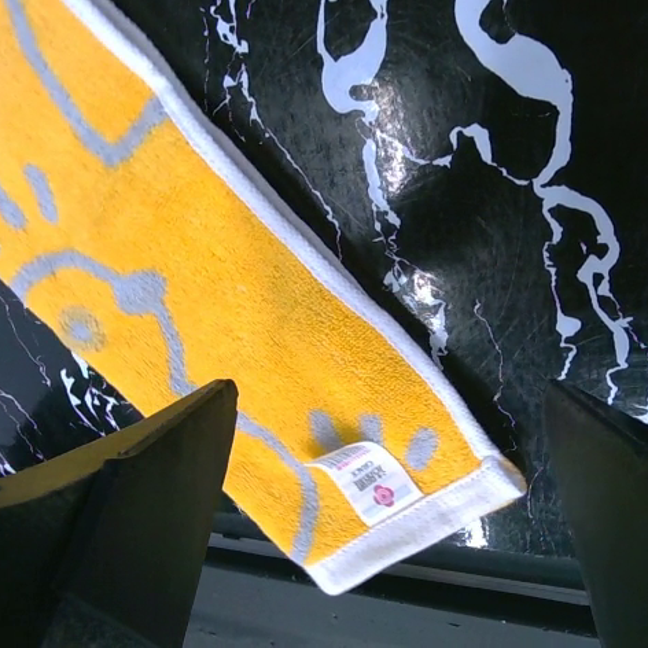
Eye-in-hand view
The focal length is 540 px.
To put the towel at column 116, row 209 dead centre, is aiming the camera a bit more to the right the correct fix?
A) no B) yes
A
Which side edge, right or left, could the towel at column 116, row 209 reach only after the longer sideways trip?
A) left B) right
B
